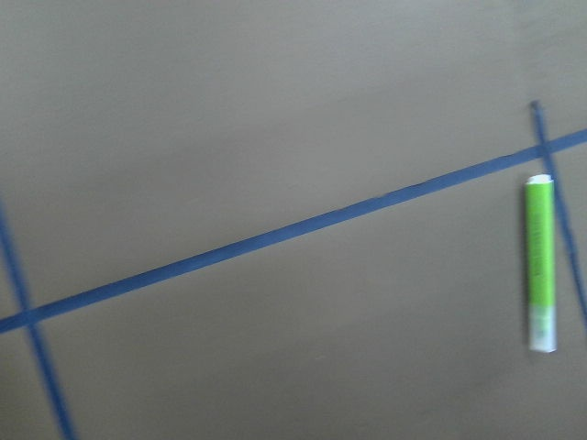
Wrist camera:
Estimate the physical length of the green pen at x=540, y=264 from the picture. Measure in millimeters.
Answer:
approximately 140 millimetres
